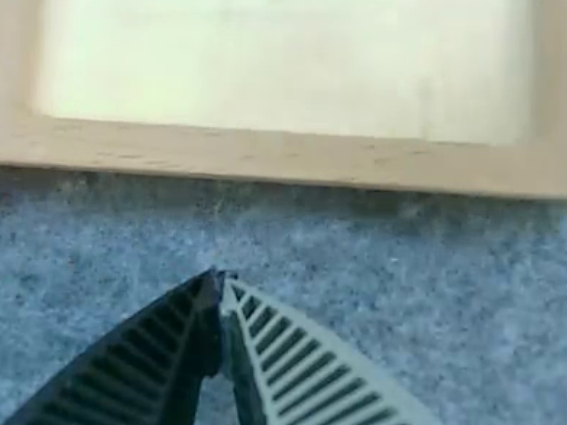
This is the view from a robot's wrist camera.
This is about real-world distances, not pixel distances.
Distance (pixel x=349, y=74, pixel x=285, y=424): 74 millimeters.
pixel x=285, y=424 depth: 85 millimeters.
pixel x=87, y=395 depth value: 90 millimeters.
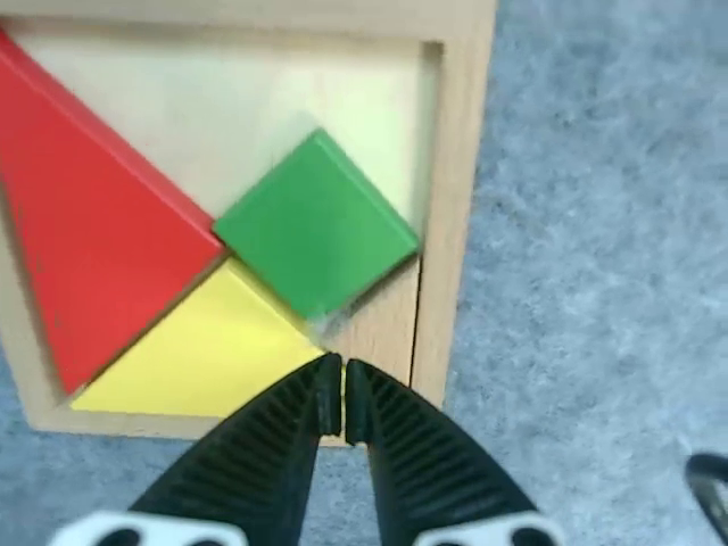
Distance (pixel x=47, y=495, pixel x=274, y=374): 101 millimeters.
pixel x=47, y=495 depth: 172 millimeters.
pixel x=35, y=385 depth value: 143 millimeters.
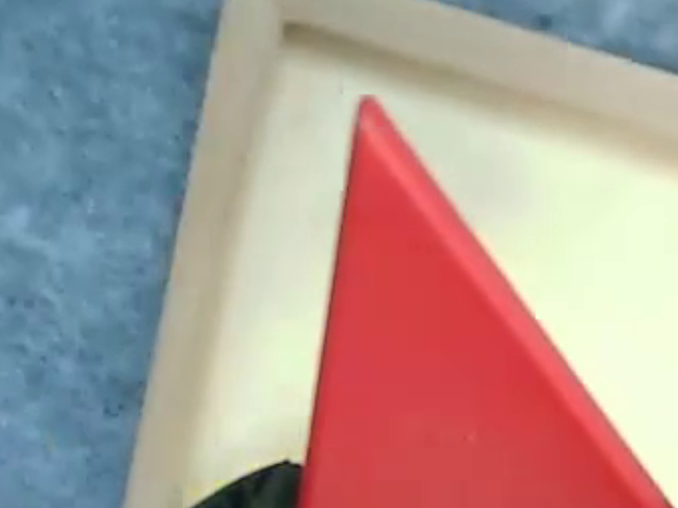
Distance (pixel x=287, y=229, pixel x=668, y=350): 74 millimeters.
pixel x=15, y=362 depth: 183 millimeters.
pixel x=287, y=229 depth value: 168 millimeters.
